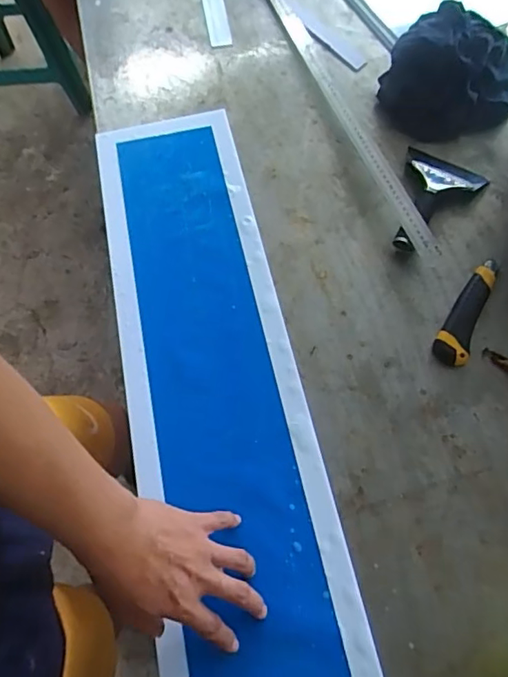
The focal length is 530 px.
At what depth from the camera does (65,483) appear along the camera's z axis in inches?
15.42

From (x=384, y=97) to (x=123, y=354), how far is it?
0.547 meters

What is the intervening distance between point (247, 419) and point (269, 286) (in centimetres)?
17.2

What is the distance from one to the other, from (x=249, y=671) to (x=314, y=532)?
132mm

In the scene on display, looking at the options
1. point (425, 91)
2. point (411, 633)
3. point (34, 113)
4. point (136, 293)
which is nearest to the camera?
point (411, 633)

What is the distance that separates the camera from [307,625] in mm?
534

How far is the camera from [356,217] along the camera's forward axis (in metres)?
0.713

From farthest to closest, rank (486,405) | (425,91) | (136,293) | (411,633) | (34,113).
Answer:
(34,113)
(425,91)
(136,293)
(486,405)
(411,633)

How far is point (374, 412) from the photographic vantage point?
23.92 inches

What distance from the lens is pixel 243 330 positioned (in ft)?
2.130

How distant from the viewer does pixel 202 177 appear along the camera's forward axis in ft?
2.433

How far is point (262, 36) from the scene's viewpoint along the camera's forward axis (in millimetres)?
862

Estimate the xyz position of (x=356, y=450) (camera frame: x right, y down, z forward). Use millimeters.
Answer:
(114, 122, 594)

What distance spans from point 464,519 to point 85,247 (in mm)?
1307

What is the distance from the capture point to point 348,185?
28.83 inches

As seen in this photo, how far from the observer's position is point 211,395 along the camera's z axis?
2.043 feet

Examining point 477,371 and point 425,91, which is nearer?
point 477,371

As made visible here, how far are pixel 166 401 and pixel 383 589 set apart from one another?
300mm

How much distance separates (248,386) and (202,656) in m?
0.262

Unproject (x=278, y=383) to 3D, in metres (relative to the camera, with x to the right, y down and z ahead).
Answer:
(0.029, 0.051, 0.622)

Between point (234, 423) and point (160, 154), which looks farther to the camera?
point (160, 154)

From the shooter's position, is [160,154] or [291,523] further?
[160,154]

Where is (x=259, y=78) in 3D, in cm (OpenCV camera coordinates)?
(0.9, -42.3, 82.3)
